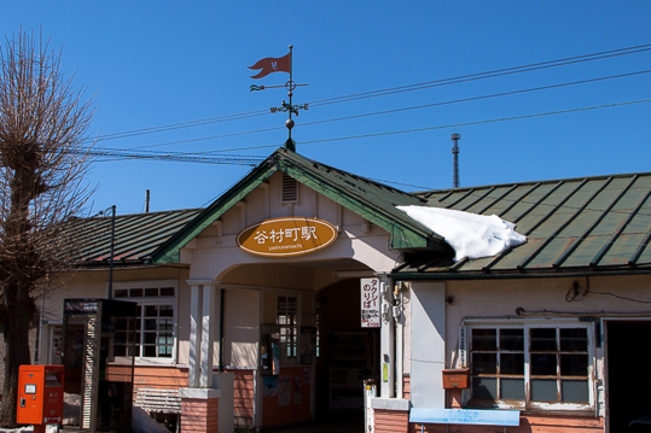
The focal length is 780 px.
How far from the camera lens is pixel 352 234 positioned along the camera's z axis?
13.2 meters

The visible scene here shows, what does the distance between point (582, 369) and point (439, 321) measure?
7.21 feet

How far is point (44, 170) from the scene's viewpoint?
51.7 ft

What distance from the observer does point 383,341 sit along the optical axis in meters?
12.7

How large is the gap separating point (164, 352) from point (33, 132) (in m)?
5.29

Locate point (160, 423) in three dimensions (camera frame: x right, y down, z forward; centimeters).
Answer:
(-332, 417, 1522)

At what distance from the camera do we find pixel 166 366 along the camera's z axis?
1579cm

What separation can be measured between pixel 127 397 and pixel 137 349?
5.29 feet

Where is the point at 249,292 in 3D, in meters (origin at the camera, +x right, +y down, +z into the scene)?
(-1.54, 1.54, 15.60)

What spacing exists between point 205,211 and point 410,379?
186 inches

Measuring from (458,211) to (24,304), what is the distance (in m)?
8.76

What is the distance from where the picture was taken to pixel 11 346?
15293mm

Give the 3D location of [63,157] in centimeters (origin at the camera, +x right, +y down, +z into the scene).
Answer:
(-547, -124, 1598)

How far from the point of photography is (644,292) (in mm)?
11161

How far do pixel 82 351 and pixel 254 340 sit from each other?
12.0 feet

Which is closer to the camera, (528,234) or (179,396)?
(528,234)

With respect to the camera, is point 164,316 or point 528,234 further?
point 164,316

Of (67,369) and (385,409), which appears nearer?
(385,409)

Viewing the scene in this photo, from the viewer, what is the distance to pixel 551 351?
38.1 feet

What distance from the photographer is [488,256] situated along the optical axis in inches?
473

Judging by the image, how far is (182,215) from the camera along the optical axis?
19.4m

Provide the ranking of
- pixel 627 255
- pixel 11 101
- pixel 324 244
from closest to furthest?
1. pixel 627 255
2. pixel 324 244
3. pixel 11 101

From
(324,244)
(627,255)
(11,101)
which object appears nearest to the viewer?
(627,255)
